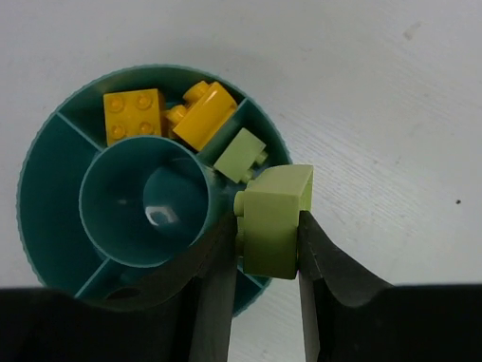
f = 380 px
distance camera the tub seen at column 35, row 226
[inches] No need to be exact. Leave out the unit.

8

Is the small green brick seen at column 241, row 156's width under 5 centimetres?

yep

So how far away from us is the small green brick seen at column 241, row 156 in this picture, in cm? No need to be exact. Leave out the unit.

24

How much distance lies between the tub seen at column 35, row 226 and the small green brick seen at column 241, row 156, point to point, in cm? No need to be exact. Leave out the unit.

12

